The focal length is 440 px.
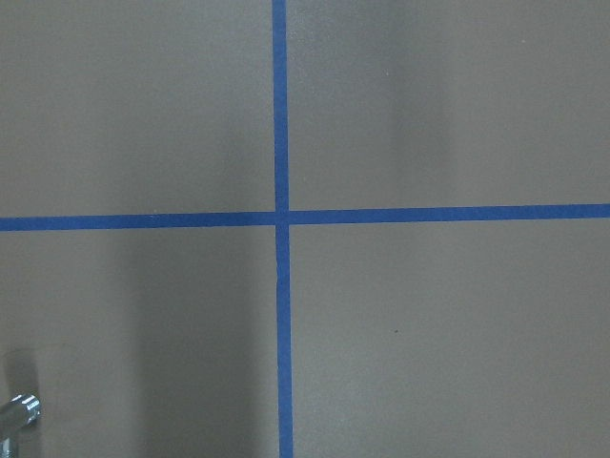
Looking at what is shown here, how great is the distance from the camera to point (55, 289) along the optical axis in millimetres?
327

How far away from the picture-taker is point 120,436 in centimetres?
32.6

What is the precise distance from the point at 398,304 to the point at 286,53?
201 mm

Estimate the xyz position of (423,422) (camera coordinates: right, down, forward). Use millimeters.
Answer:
(87, 143, 322)

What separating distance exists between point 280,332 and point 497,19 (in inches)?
10.95

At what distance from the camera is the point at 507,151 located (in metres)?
0.32

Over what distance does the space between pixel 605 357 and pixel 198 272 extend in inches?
11.99

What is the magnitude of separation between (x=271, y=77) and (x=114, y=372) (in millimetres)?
247

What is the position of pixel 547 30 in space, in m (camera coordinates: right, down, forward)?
(0.177, -0.144, 0.319)

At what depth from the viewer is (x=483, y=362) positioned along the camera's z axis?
1.055 ft

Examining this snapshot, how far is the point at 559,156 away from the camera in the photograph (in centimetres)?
32.0

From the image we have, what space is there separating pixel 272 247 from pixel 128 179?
0.12 metres

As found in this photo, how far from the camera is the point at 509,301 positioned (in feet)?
1.05

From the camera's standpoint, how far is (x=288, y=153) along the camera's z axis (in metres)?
0.32

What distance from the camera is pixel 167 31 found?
1.064 feet

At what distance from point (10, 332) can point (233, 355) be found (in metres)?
0.17

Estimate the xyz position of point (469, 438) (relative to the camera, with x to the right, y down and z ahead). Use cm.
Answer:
(12.0, 15.5, 32.2)

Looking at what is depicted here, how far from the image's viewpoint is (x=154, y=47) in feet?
1.06
